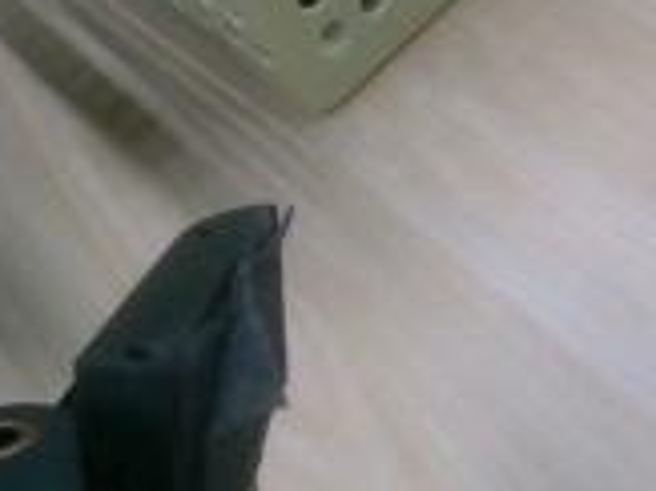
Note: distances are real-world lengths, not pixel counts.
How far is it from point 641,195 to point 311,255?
3.20 inches

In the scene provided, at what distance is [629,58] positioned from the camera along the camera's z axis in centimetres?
21.4

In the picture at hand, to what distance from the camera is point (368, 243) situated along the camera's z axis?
21.6cm

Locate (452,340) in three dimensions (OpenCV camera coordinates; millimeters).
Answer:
(28, 21, 193)

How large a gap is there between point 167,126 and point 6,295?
0.211ft

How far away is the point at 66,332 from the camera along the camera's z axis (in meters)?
0.239

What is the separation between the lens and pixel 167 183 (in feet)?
0.833

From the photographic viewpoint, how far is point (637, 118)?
0.669 ft

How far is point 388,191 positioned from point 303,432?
64mm

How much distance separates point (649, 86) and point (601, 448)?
9.2 cm

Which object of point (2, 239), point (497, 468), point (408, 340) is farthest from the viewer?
point (2, 239)

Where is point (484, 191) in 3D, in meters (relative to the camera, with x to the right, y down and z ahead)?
(0.039, -0.013, 0.210)

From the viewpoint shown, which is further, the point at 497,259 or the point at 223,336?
the point at 497,259

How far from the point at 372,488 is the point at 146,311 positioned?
0.117 metres

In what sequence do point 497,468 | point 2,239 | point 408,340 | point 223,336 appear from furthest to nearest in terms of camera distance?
point 2,239, point 408,340, point 497,468, point 223,336

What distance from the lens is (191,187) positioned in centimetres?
24.9

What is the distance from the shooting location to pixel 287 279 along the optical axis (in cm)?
22.0

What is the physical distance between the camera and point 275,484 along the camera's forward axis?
0.632 feet

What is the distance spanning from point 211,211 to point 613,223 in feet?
0.352

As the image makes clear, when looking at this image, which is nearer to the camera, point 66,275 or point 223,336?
point 223,336

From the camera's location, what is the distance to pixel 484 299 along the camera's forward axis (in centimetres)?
19.5

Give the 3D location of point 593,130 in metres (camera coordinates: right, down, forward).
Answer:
(0.065, -0.028, 0.207)

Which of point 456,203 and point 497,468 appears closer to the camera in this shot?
point 497,468
